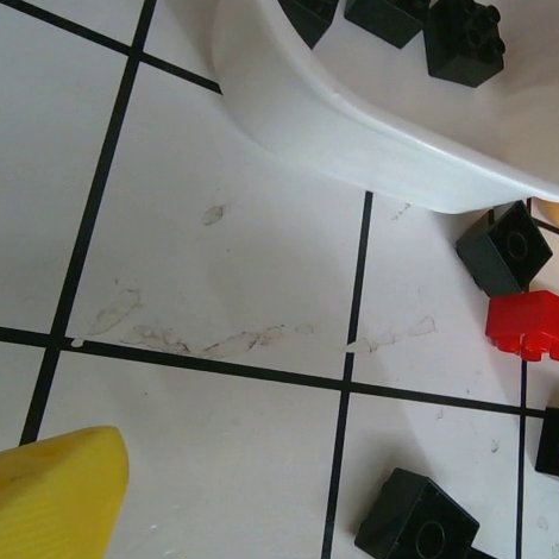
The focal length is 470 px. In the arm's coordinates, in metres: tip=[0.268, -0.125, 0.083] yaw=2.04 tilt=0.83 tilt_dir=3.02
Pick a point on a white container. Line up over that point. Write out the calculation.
White container: at (353, 108)
Going straight down, the gripper lands at: (225, 420)
Offset right in the image: about 0.008 m
Offset up in the image: about 0.082 m
Image right, in the arm's axes = (cos(yaw), sin(yaw)) = (cos(2.04), sin(2.04)) = (-0.452, 0.892)
Image up, in the arm's axes = (-sin(yaw), cos(yaw)) = (-0.892, -0.452)
Move = offset right * image right + offset up * image up = 0.008 * (-0.452, 0.892) + 0.082 * (-0.892, -0.452) = (-0.077, -0.030) m
Target = tip + move = (0.268, -0.125) + (-0.077, -0.030) = (0.191, -0.155) m
Length of the move = sqrt((-0.077)^2 + (-0.030)^2) = 0.083 m
Lined up before moving (within 0.02 m)? 0.083 >= 0.02, so no
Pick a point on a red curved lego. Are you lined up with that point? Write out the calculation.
Red curved lego: at (531, 324)
Going straight down, the gripper lands at: (225, 420)
Offset right in the image: about 0.121 m
Offset up in the image: about 0.036 m
Image right, in the arm's axes = (cos(yaw), sin(yaw)) = (cos(2.04), sin(2.04)) = (-0.452, 0.892)
Image up, in the arm's axes = (-sin(yaw), cos(yaw)) = (-0.892, -0.452)
Move = offset right * image right + offset up * image up = 0.121 * (-0.452, 0.892) + 0.036 * (-0.892, -0.452) = (-0.087, 0.092) m
Target = tip + move = (0.268, -0.125) + (-0.087, 0.092) = (0.181, -0.033) m
Length of the move = sqrt((-0.087)^2 + 0.092^2) = 0.127 m
Lined up (within 0.02 m)? 0.127 >= 0.02, so no
